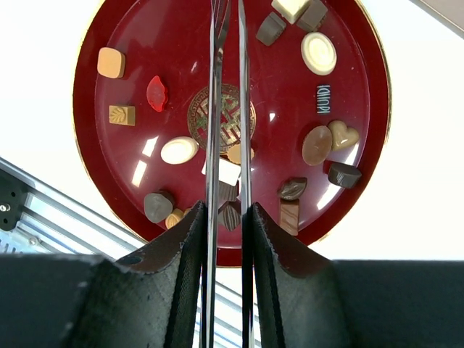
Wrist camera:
<question>If this photo were placed immediately to the left of another photo, would the plate at (x=162, y=36) be closer to the join than to this photo's outer edge?
[A] no
[B] yes</question>
<answer>[A]</answer>
<question>Swinging the camera to the left, is the plate at (x=162, y=36) lost from view earlier or later than the middle of the current shot?
[A] later
[B] earlier</question>
<answer>[A]</answer>
<question>Moving the tan square at (x=121, y=115) away from the photo's centre by pushing: which side is the pusher on, left or right?
[A] left
[B] right</question>
<answer>[B]</answer>
